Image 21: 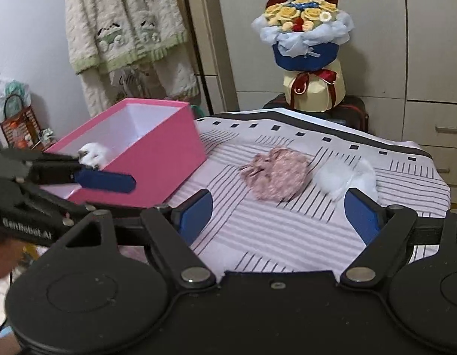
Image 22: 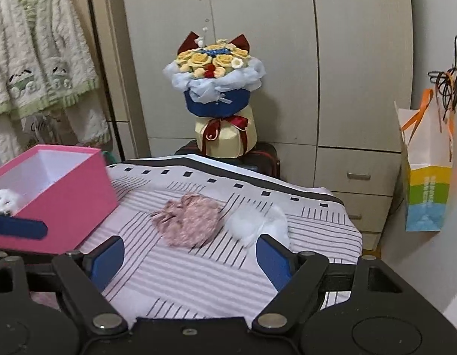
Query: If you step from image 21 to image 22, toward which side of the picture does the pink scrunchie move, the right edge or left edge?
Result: left edge
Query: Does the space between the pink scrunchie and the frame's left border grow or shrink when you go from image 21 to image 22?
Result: shrink
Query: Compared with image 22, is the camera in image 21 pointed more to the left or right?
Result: left
